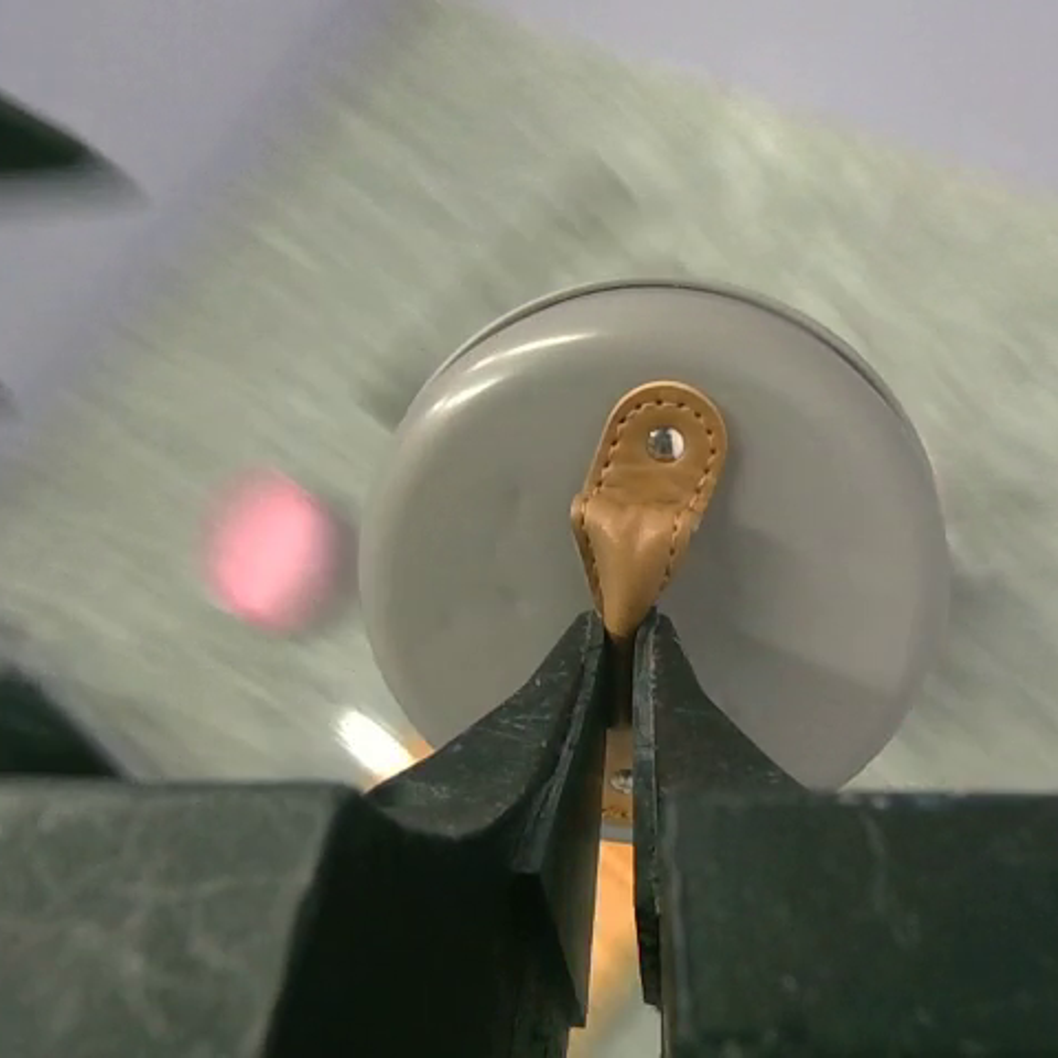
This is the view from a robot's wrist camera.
Q1. Say the depth of the brown strap at pixel x=660, y=461. (Unit: centimeters) Round it. Just the number.
A1. 14

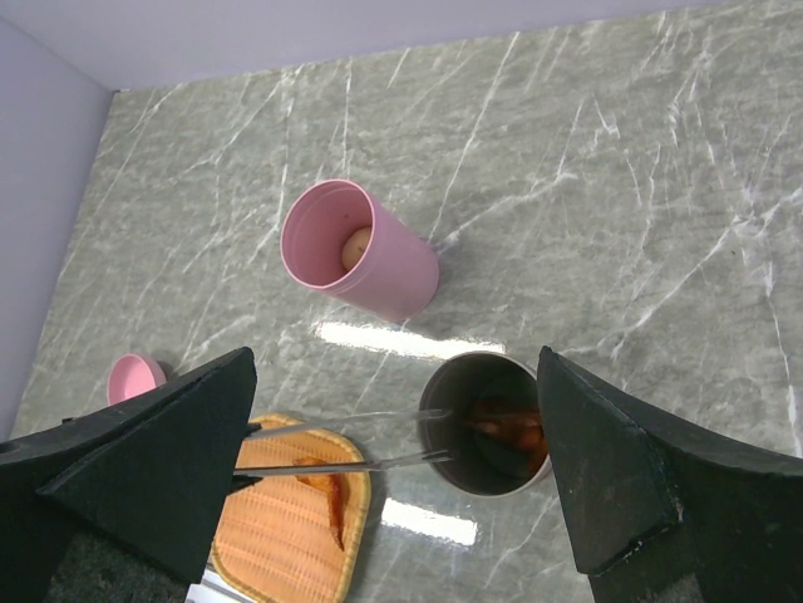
Q2. Say the depth of the woven orange-yellow tray at pixel x=274, y=549. (Unit: centimeters) Round it. Just the number.
A2. 56

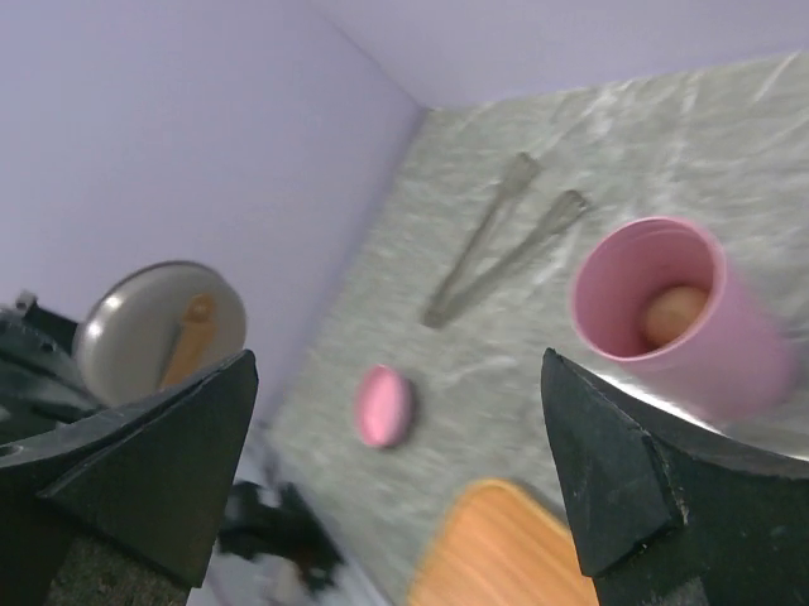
Q3. Say the depth of the square woven orange-yellow tray at pixel x=501, y=552. (Unit: centimeters) Round it. Just the number.
A3. 48

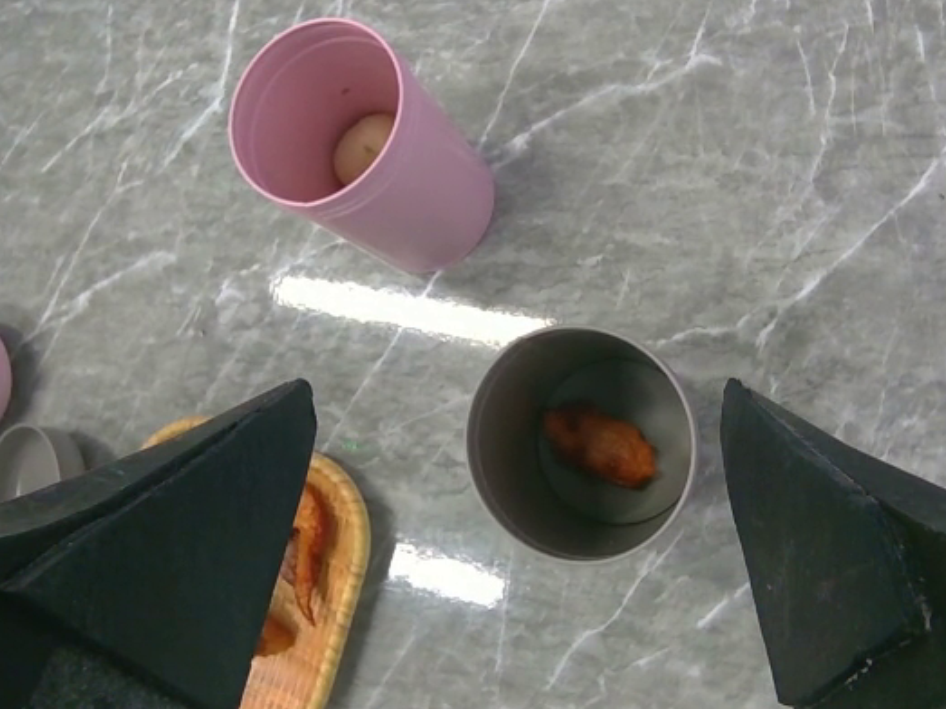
Q4. Say the depth of the pink cup at pixel x=418, y=210. (Unit: centimeters) Round it. Just the number.
A4. 42

